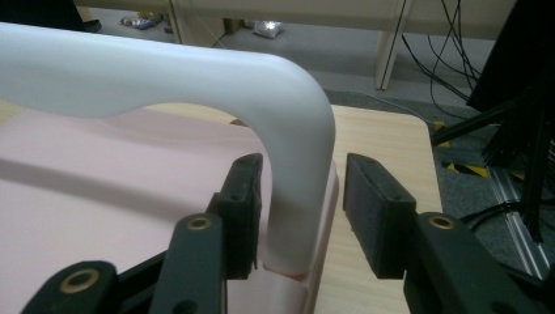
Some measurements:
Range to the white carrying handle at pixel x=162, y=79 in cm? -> The white carrying handle at pixel x=162, y=79 appears at a camera distance of 8.8 cm.
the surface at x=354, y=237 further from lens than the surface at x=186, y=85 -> yep
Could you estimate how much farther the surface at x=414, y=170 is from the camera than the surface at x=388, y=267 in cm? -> Depth-wise, the surface at x=414, y=170 exceeds the surface at x=388, y=267 by 26.8 cm.
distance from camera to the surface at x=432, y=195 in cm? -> Seen from the camera, the surface at x=432, y=195 lies at a depth of 31.2 cm.
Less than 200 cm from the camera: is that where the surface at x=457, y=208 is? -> yep
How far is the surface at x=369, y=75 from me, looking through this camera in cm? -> The camera depth at the surface at x=369, y=75 is 165.5 cm.
